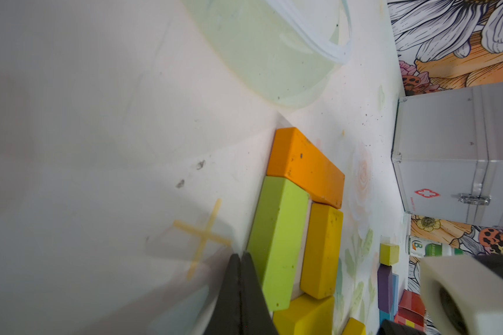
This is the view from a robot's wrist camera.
- the green block seen at column 277, row 243 vertical misalignment, end effector frame: 6 millimeters up
- lateral correction for the orange block seen at column 305, row 166: 38 millimeters right
- the orange block seen at column 305, row 166 vertical displacement from fingertip boresight, wrist camera: 29 millimeters up
- forward gap from the gripper tips along the gripper's axis to the dark yellow block seen at column 321, row 251: 33 millimeters
- the green block seen at column 277, row 243 side relative to gripper (left/right): right
- the dark yellow block seen at column 321, row 251 horizontal side vs hand: right
- left-right and up-down from the gripper axis to the bright yellow block seen at column 305, row 315: 37 millimeters right / 46 millimeters down
- forward reach from the gripper tips to the green block seen at column 277, row 243: 7 millimeters
